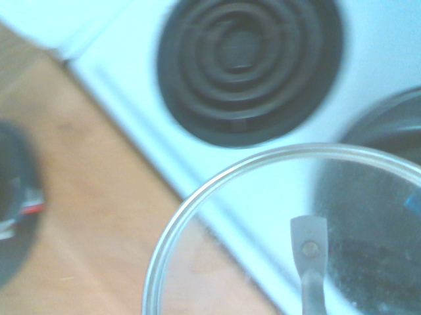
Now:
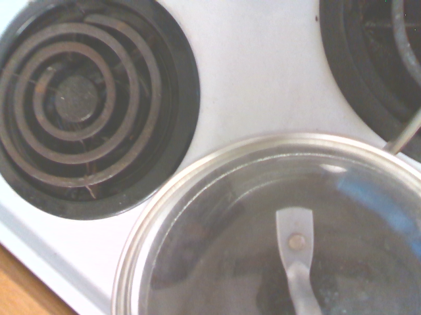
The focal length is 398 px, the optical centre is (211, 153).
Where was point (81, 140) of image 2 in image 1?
[241, 82]
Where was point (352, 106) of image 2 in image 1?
out of view
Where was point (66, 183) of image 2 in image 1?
[223, 115]
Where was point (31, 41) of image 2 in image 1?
out of view
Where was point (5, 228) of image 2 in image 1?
[161, 147]
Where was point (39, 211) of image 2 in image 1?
[191, 137]
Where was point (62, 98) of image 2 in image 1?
[232, 47]
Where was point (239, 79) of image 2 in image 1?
[384, 49]
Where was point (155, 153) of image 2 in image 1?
[302, 101]
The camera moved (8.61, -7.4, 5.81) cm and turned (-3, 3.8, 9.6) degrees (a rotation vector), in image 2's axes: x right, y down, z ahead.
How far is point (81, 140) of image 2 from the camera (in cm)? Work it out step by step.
Match in image 1: (241, 82)
Lens distortion: small
With the camera's turn undone = (241, 82) rotated by (3, -3.8, -9.6) degrees = (201, 59)
Disparity in x = 201 − 81 = 120 px
Pixels from centre = 201 − 211 = -10 px
Depth = (focal length × move right − pixels from centre × move ahead) ÷ disparity = (398 × 8.61 − (-10) × 5.81) ÷ 120 = (3426.78 − (-58.1)) ÷ 120 = 3484.88 ÷ 120 = 29.0 cm
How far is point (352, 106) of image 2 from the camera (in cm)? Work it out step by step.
Match in image 1: out of view, so can't triangulate
Depth by eye ≈ 26.7 cm
